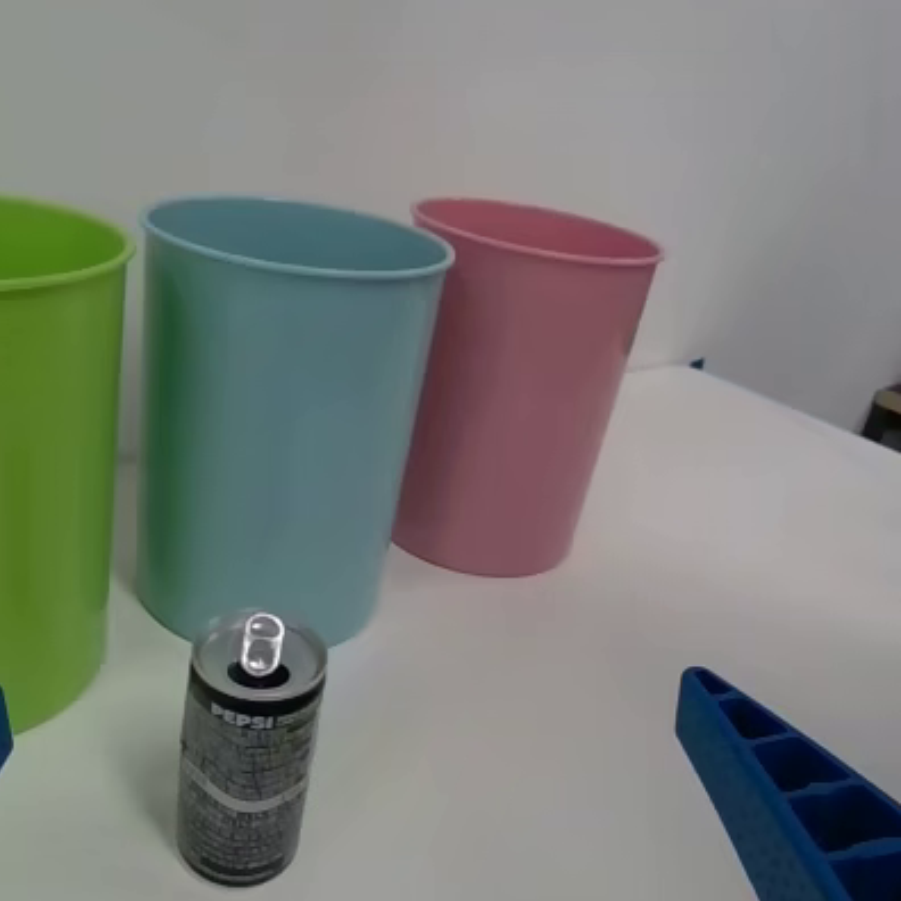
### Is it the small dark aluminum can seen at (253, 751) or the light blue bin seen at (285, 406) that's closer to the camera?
the small dark aluminum can

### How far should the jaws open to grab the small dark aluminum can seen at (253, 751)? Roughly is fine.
5 centimeters

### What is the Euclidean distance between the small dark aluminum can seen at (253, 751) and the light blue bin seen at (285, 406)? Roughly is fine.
17 centimeters

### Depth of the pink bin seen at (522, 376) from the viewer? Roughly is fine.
55 centimeters

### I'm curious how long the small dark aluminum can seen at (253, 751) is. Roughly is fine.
11 centimeters

